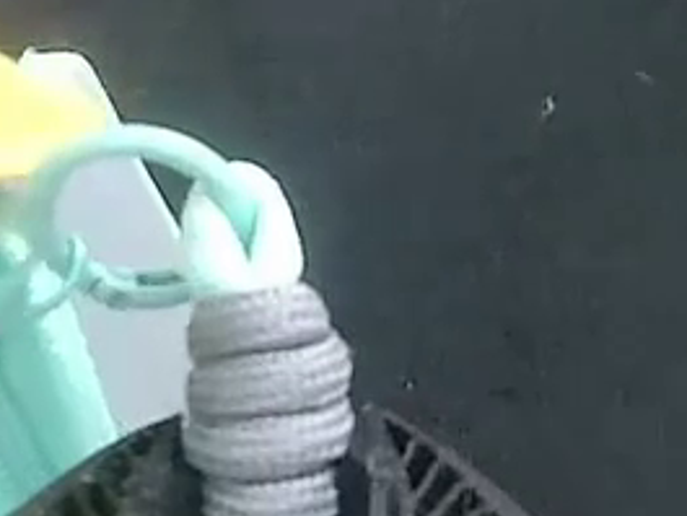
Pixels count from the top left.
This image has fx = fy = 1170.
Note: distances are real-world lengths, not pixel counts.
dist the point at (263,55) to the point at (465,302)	107 millimetres
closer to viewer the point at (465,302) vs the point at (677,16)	the point at (465,302)
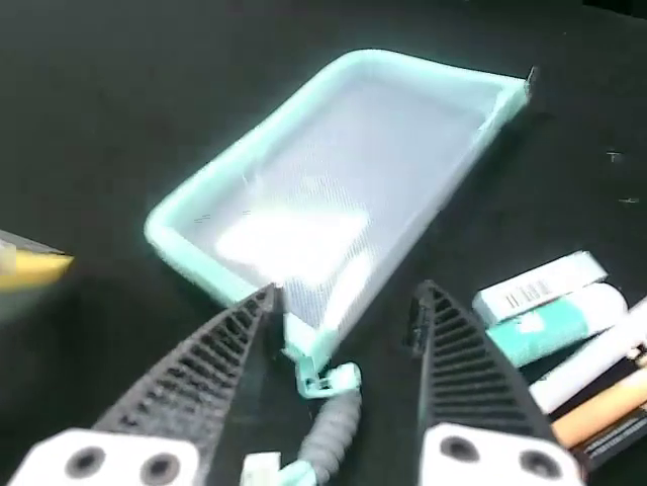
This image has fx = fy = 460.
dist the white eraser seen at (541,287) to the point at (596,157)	114 millimetres
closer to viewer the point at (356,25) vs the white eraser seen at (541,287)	the white eraser seen at (541,287)
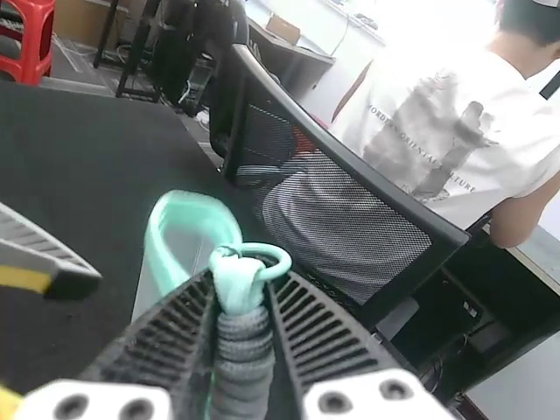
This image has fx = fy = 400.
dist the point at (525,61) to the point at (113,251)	622 millimetres
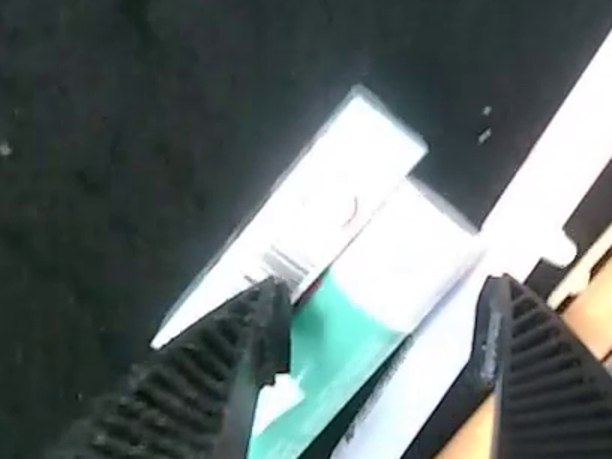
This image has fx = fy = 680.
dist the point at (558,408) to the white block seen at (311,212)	53 millimetres
